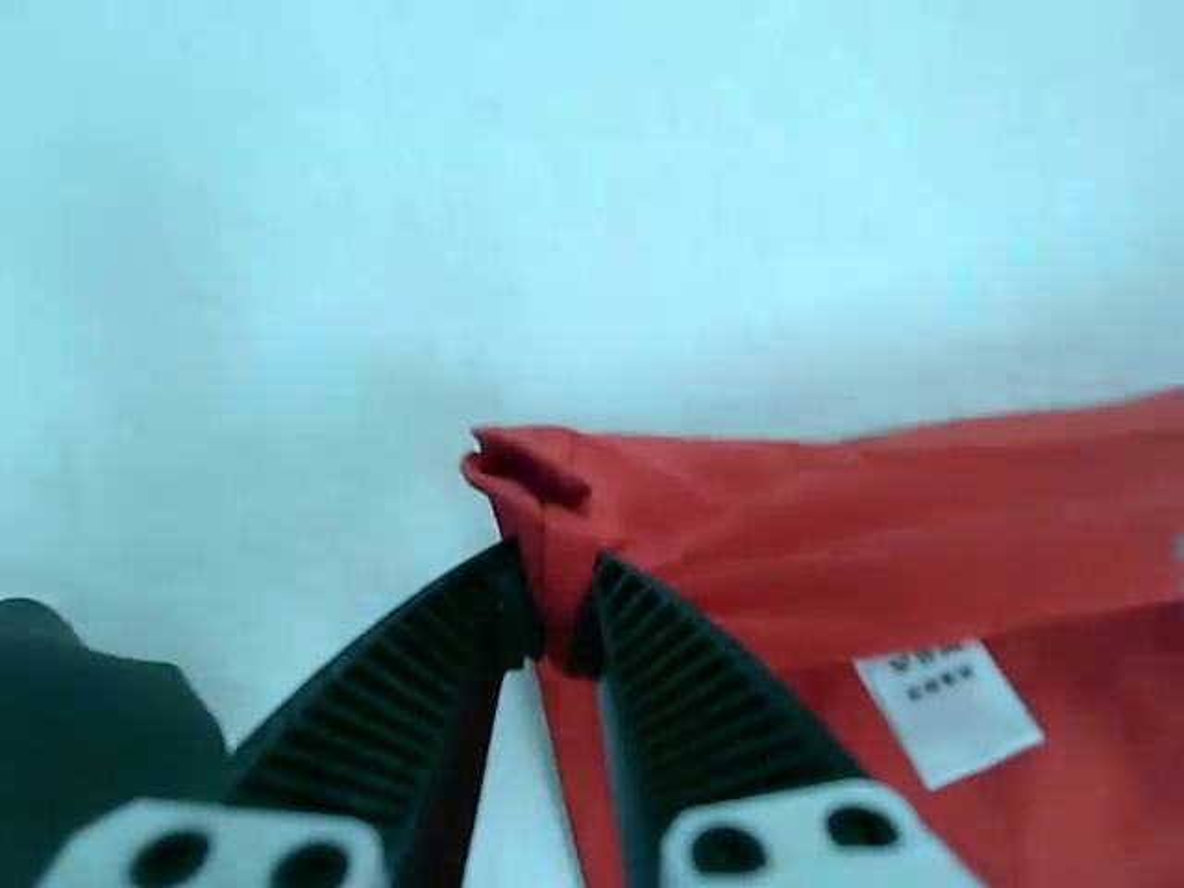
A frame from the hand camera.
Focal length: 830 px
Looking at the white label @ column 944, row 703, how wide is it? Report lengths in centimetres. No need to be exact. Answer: 3 cm
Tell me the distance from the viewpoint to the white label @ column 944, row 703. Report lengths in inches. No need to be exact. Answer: 7 in
